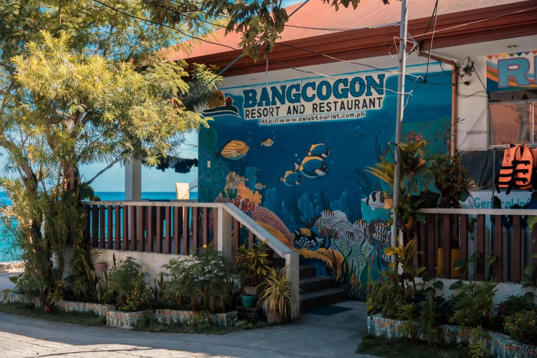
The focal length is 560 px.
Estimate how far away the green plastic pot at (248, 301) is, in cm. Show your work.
Endpoints: (240, 299), (257, 299)
Actual size ≈ 25.5 cm
Size in the image = 257 - 240 = 17 px
Distance from the camera = focal length × actual size / size in the image = 560 × 25.5 / 17 = 840.0 cm
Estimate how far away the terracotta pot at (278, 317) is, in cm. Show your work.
Endpoints: (266, 316), (289, 319)
Actual size ≈ 33.1 cm
Size in the image = √((289 - 266)² + (319 - 316)²) = 23 px
Distance from the camera = focal length × actual size / size in the image = 560 × 33.1 / 23 = 805.9 cm
